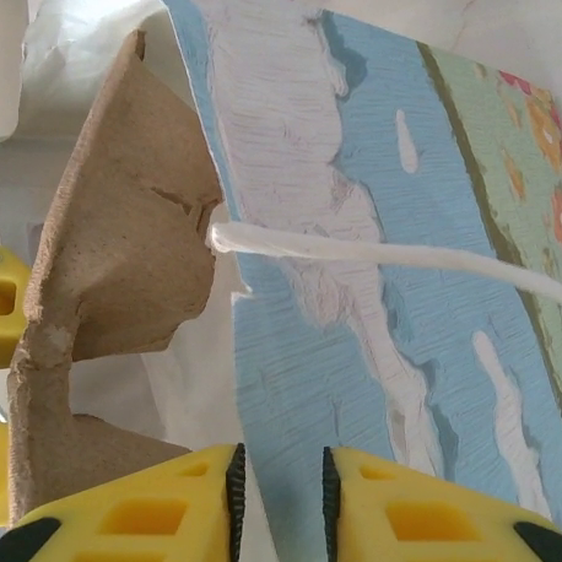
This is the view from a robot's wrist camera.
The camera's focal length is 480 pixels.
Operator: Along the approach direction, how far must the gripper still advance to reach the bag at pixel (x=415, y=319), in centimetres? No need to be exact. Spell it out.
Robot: six centimetres
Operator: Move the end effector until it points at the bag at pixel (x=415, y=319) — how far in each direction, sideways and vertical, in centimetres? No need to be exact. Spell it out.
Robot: right: four centimetres, up: zero centimetres
